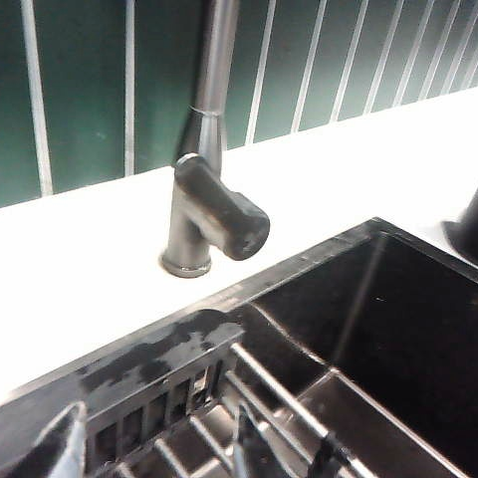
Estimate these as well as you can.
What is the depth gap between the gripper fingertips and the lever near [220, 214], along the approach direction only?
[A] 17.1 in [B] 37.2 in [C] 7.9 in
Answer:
C
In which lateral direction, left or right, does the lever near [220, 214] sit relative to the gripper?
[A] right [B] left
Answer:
A
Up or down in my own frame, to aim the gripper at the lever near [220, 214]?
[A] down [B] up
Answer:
A
